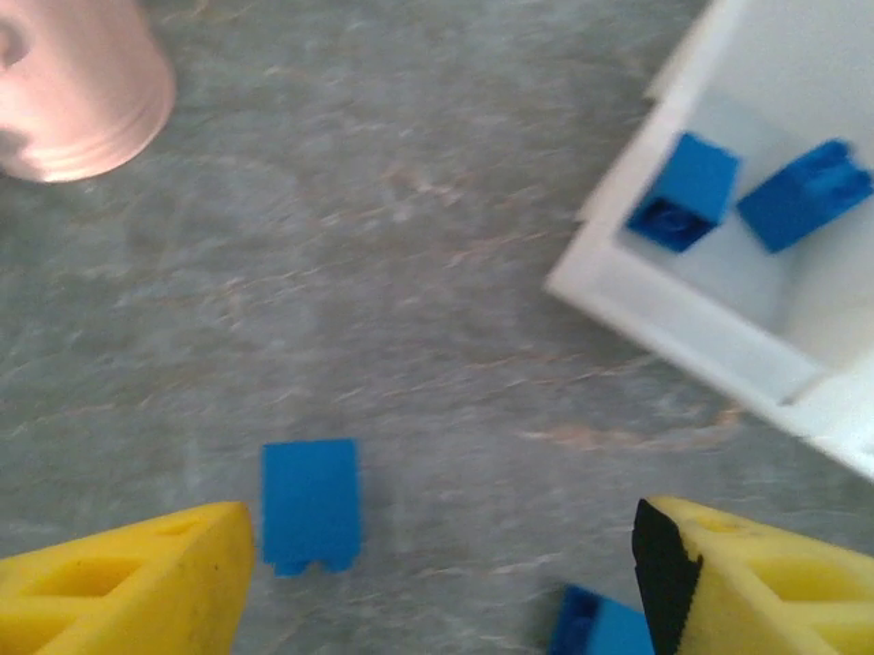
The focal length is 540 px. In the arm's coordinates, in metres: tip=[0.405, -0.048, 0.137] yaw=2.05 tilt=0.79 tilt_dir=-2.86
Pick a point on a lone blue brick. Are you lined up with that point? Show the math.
Lone blue brick: pixel (312, 502)
Going straight down, the gripper lands at: (382, 517)
Gap right in the picture ~ -0.026 m
Gap up in the picture ~ 0.004 m
Picture right, in the arm's axes = (cos(yaw), sin(yaw)) = (cos(2.05), sin(2.05)) = (-0.461, 0.887)
Picture up, in the arm's axes = (-sin(yaw), cos(yaw)) = (-0.887, -0.461)
Move = gap right * picture right + gap up * picture up = -0.026 * (-0.461, 0.887) + 0.004 * (-0.887, -0.461) = (0.008, -0.025) m
Target = tip + move = (0.405, -0.048) + (0.008, -0.025) = (0.413, -0.073) m
Length of the move = sqrt(0.008**2 + (-0.025)**2) = 0.026 m
Lined up (within 0.02 m)? 0.026 >= 0.02, so no
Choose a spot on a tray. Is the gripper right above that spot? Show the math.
Tray: pixel (710, 321)
Going straight down, the gripper lands at: (382, 517)
Gap right in the picture ~ 0.122 m
Gap up in the picture ~ 0.070 m
Picture right, in the arm's axes = (cos(yaw), sin(yaw)) = (cos(2.05), sin(2.05)) = (-0.461, 0.887)
Picture up, in the arm's axes = (-sin(yaw), cos(yaw)) = (-0.887, -0.461)
Move = gap right * picture right + gap up * picture up = 0.122 * (-0.461, 0.887) + 0.070 * (-0.887, -0.461) = (-0.118, 0.076) m
Target = tip + move = (0.405, -0.048) + (-0.118, 0.076) = (0.287, 0.028) m
Length of the move = sqrt((-0.118)**2 + 0.076**2) = 0.140 m
Lined up (within 0.02 m)? 0.140 >= 0.02, so no
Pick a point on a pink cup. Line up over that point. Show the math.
Pink cup: pixel (66, 85)
Going straight down, the gripper lands at: (382, 517)
Gap right in the picture ~ -0.121 m
Gap up in the picture ~ 0.149 m
Picture right, in the arm's axes = (cos(yaw), sin(yaw)) = (cos(2.05), sin(2.05)) = (-0.461, 0.887)
Picture up, in the arm's axes = (-sin(yaw), cos(yaw)) = (-0.887, -0.461)
Move = gap right * picture right + gap up * picture up = -0.121 * (-0.461, 0.887) + 0.149 * (-0.887, -0.461) = (-0.076, -0.176) m
Target = tip + move = (0.405, -0.048) + (-0.076, -0.176) = (0.329, -0.224) m
Length of the move = sqrt((-0.076)**2 + (-0.176)**2) = 0.192 m
Already lined up (within 0.02 m)? 0.192 >= 0.02, so no
